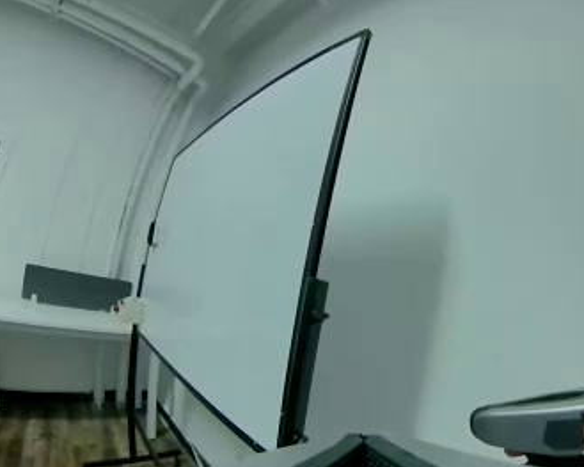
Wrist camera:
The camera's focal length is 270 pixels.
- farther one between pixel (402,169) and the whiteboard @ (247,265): pixel (402,169)
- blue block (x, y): Not visible
